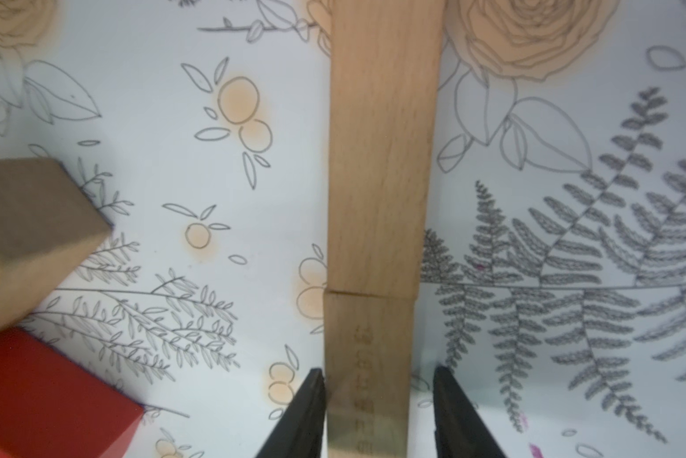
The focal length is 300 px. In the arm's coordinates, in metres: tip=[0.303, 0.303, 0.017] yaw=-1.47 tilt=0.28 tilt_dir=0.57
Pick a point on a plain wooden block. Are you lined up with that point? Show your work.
Plain wooden block: at (24, 226)
Going straight down, the gripper lands at: (376, 383)
Gap right in the image ~ -0.093 m
Gap up in the image ~ 0.050 m
Image right, in the arm's axes = (cos(yaw), sin(yaw)) = (cos(-1.47), sin(-1.47)) = (0.101, -0.995)
Image up, in the arm's axes = (-sin(yaw), cos(yaw)) = (0.995, 0.101)
Move = gap right * image right + gap up * image up = -0.093 * (0.101, -0.995) + 0.050 * (0.995, 0.101) = (0.040, 0.098) m
Target = tip + move = (0.303, 0.303) + (0.040, 0.098) = (0.343, 0.401) m
Distance to move = sqrt(0.040**2 + 0.098**2) = 0.106 m
Lined up (within 0.02 m)? 0.106 >= 0.02, so no
